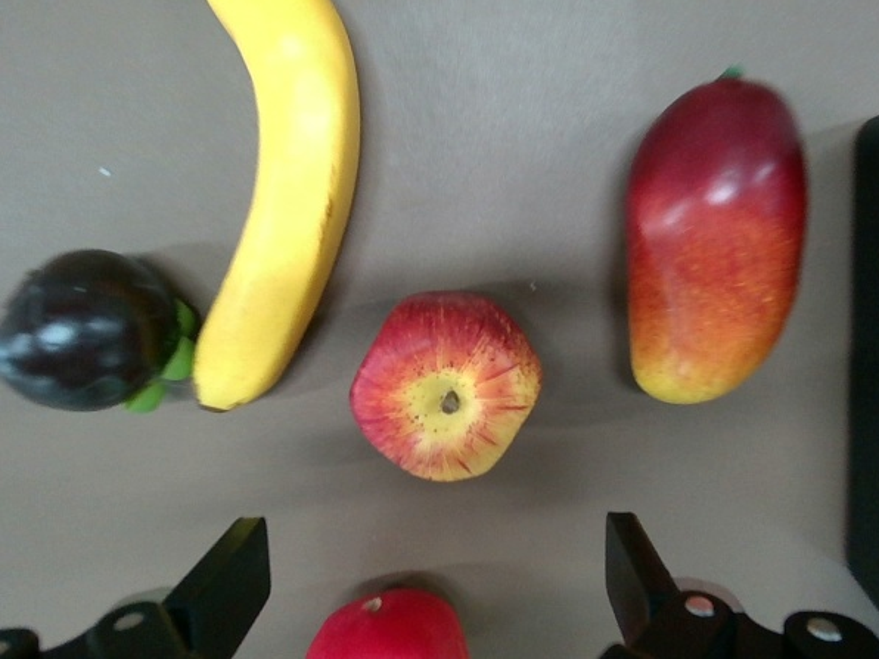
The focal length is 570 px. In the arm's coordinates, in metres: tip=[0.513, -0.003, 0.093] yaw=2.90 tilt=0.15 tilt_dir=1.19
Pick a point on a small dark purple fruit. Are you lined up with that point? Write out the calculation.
Small dark purple fruit: at (89, 329)
Where the gripper would land: (449, 465)
Gap right in the image ≈ -0.127 m
Gap up in the image ≈ 0.048 m
Image right, in the arm's axes = (cos(yaw), sin(yaw)) = (cos(2.90), sin(2.90)) = (-0.971, 0.239)
Image up, in the arm's axes = (-sin(yaw), cos(yaw)) = (-0.239, -0.971)
Move = gap right · image right + gap up · image up = -0.127 · (-0.971, 0.239) + 0.048 · (-0.239, -0.971) = (0.112, -0.077) m
Goal = tip + move = (0.513, -0.003) + (0.112, -0.077) = (0.625, -0.080) m
Distance to move = √(0.112² + (-0.077)²) = 0.136 m
Lined up (within 0.02 m)? 0.136 ≥ 0.02, so no
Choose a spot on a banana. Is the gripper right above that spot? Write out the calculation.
Banana: at (280, 171)
Where the gripper would land: (449, 465)
Gap right in the image ≈ -0.059 m
Gap up in the image ≈ 0.101 m
Image right, in the arm's axes = (cos(yaw), sin(yaw)) = (cos(2.90), sin(2.90)) = (-0.971, 0.239)
Image up, in the arm's axes = (-sin(yaw), cos(yaw)) = (-0.239, -0.971)
Move = gap right · image right + gap up · image up = -0.059 · (-0.971, 0.239) + 0.101 · (-0.239, -0.971) = (0.033, -0.112) m
Goal = tip + move = (0.513, -0.003) + (0.033, -0.112) = (0.546, -0.115) m
Distance to move = √(0.033² + (-0.112)²) = 0.117 m
Lined up (within 0.02 m)? 0.117 ≥ 0.02, so no
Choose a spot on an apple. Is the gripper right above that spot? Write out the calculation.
Apple: at (444, 406)
Where the gripper would land: (449, 465)
Gap right in the image ≈ -0.001 m
Gap up in the image ≈ 0.020 m
Image right, in the arm's axes = (cos(yaw), sin(yaw)) = (cos(2.90), sin(2.90)) = (-0.971, 0.239)
Image up, in the arm's axes = (-sin(yaw), cos(yaw)) = (-0.239, -0.971)
Move = gap right · image right + gap up · image up = -0.001 · (-0.971, 0.239) + 0.020 · (-0.239, -0.971) = (-0.004, -0.020) m
Goal = tip + move = (0.513, -0.003) + (-0.004, -0.020) = (0.509, -0.023) m
Distance to move = √((-0.004)² + (-0.020)²) = 0.02040 m
Lined up (within 0.02 m)? 0.02040 ≥ 0.02, so no
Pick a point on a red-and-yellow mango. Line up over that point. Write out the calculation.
Red-and-yellow mango: at (716, 239)
Where the gripper would land: (449, 465)
Gap right in the image ≈ 0.090 m
Gap up in the image ≈ 0.077 m
Image right, in the arm's axes = (cos(yaw), sin(yaw)) = (cos(2.90), sin(2.90)) = (-0.971, 0.239)
Image up, in the arm's axes = (-sin(yaw), cos(yaw)) = (-0.239, -0.971)
Move = gap right · image right + gap up · image up = 0.090 · (-0.971, 0.239) + 0.077 · (-0.239, -0.971) = (-0.106, -0.053) m
Goal = tip + move = (0.513, -0.003) + (-0.106, -0.053) = (0.407, -0.056) m
Distance to move = √((-0.106)² + (-0.053)²) = 0.119 m
Lined up to begin with (within 0.02 m)? 0.119 ≥ 0.02, so no
